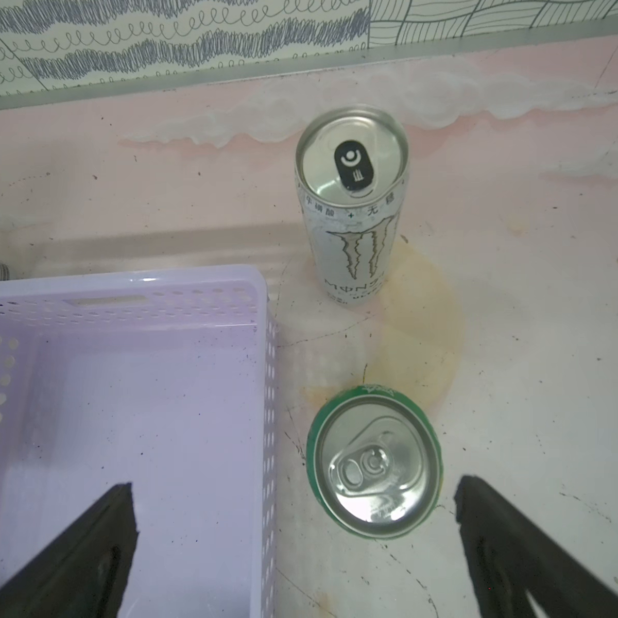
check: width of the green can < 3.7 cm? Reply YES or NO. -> NO
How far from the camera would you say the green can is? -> Roughly 15.6 cm.
